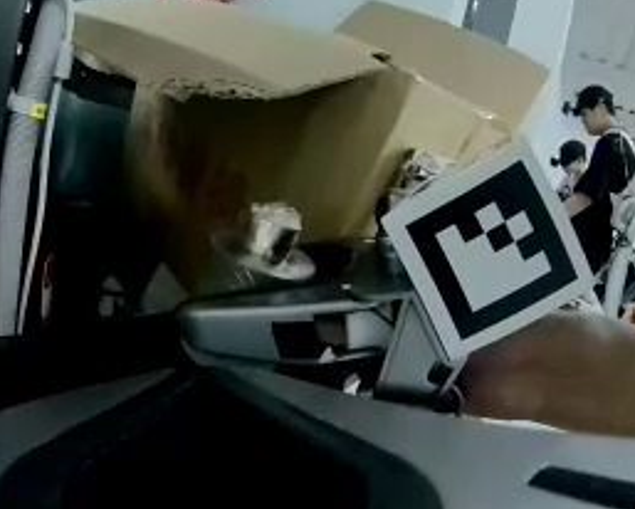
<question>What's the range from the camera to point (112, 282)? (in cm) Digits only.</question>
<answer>90.4</answer>
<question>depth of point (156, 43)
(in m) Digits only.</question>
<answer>0.246</answer>
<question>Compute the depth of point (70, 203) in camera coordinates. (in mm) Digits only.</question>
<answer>1059</answer>
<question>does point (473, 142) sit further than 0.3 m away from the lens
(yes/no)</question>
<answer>yes</answer>
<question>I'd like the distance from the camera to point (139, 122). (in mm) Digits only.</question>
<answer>631</answer>
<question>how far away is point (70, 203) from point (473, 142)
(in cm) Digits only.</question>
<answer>117.4</answer>
